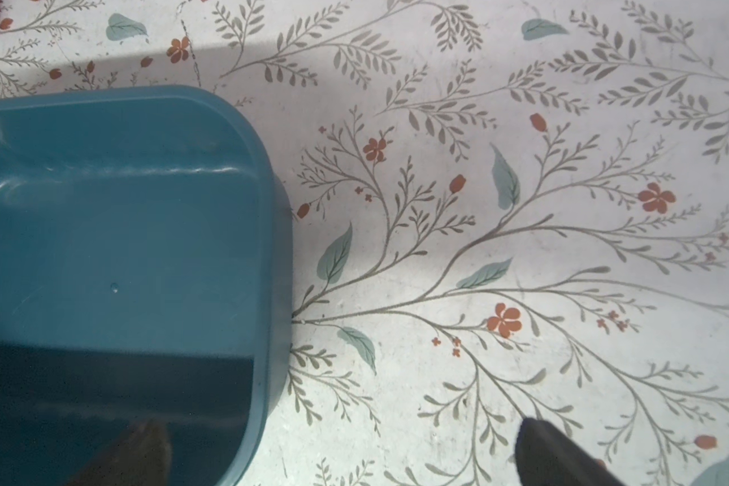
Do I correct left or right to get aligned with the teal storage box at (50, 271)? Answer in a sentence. To bring the tool in line with the teal storage box at (50, 271), nudge it left.
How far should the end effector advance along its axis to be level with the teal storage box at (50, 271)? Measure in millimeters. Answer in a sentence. The forward distance from the fingertips along the gripper's axis to the teal storage box at (50, 271) is 139 mm.
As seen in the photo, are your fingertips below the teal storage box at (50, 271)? Yes.
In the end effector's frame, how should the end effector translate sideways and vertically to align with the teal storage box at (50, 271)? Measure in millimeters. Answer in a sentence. To center the teal storage box at (50, 271) on the tool axis, the gripper moves 187 mm to the left and 42 mm down.
